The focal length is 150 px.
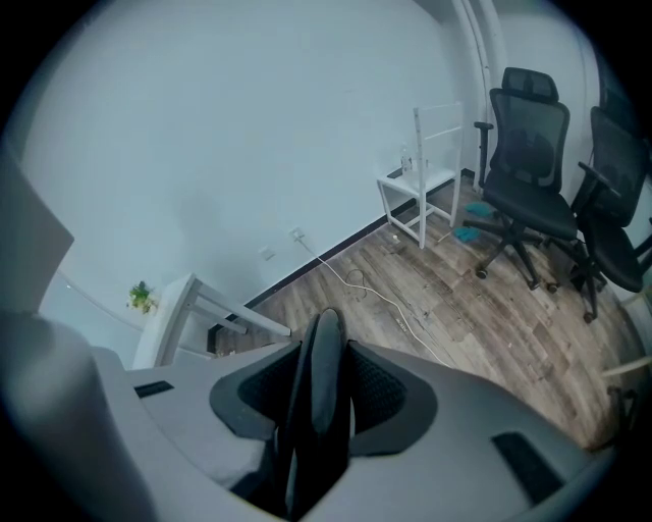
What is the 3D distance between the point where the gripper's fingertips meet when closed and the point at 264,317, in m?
0.890

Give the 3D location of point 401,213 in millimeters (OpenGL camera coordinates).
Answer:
(679, 464, -1256)

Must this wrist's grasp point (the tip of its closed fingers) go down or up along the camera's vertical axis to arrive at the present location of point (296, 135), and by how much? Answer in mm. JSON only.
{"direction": "up", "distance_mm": 747}

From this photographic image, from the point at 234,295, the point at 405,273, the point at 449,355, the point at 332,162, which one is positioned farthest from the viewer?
the point at 234,295

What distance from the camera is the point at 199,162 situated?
0.568m

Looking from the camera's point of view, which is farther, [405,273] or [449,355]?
[405,273]

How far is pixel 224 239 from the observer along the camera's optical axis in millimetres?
890

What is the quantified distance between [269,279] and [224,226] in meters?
0.558

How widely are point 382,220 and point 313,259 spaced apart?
0.679 m

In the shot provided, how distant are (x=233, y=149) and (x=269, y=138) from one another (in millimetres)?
192

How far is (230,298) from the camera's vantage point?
120.9 cm

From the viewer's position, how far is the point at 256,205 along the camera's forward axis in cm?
84.2

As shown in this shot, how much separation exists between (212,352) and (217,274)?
87.6cm

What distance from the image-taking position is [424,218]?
81.3 centimetres

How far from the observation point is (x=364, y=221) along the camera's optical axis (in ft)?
3.949

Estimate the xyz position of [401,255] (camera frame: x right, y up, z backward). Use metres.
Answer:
(0.549, 0.073, -1.045)

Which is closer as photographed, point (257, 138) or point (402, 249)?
point (257, 138)

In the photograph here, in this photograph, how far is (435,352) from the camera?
0.636 metres

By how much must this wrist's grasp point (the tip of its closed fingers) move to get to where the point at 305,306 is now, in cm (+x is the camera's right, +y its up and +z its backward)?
(-15.1, -25.8, -103.2)

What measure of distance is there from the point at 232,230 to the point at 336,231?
0.739 meters

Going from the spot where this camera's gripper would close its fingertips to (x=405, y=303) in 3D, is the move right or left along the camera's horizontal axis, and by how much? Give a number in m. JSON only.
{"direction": "right", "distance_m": 0.489}

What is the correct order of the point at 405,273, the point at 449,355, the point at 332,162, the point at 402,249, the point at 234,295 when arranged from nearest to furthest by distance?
the point at 449,355 → the point at 332,162 → the point at 405,273 → the point at 402,249 → the point at 234,295

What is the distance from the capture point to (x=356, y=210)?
1113 mm

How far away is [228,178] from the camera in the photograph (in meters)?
0.687

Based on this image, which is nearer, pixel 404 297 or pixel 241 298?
pixel 404 297

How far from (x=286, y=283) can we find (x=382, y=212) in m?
1.025

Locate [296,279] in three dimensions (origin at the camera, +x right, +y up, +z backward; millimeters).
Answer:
(-254, -127, -1329)
